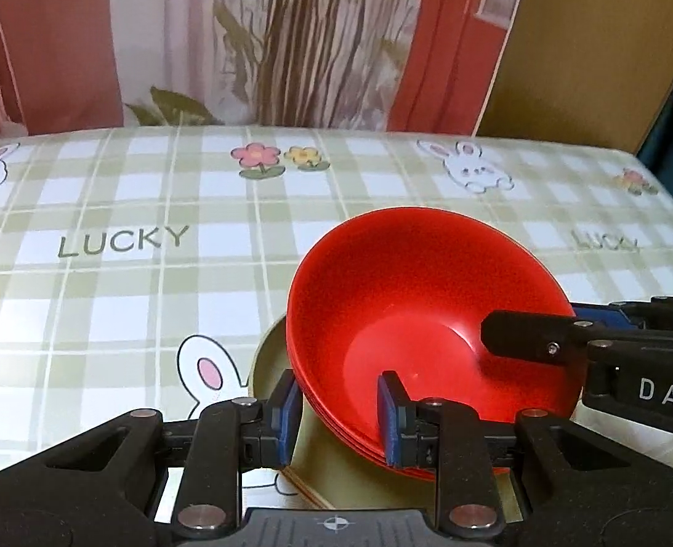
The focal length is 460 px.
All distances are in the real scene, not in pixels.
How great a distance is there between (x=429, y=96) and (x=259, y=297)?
0.32 metres

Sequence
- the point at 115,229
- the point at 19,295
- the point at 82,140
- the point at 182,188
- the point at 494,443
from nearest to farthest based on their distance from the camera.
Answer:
1. the point at 494,443
2. the point at 19,295
3. the point at 115,229
4. the point at 182,188
5. the point at 82,140

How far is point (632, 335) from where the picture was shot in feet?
0.40

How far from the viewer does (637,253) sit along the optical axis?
39.0cm

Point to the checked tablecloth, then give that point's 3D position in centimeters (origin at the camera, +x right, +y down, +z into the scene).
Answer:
[100,201], at (-18.0, -5.5, 31.7)

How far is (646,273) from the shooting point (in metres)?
0.37

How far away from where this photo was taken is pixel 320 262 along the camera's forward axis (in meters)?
0.18

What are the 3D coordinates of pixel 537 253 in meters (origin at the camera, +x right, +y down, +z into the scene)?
(0.168, -0.017, 0.360)

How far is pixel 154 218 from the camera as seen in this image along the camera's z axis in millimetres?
313

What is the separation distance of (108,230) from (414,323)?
0.22m

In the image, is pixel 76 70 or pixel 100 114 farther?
pixel 100 114

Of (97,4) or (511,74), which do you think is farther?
(511,74)

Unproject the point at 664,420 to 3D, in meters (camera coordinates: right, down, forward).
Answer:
(0.091, 0.041, 0.099)

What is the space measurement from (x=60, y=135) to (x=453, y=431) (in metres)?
0.44

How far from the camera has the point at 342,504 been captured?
17.3cm

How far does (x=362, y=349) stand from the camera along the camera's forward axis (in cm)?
19.7

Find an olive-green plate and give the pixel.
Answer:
(272, 367)

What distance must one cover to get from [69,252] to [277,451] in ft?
0.82

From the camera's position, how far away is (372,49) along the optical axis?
0.42 m
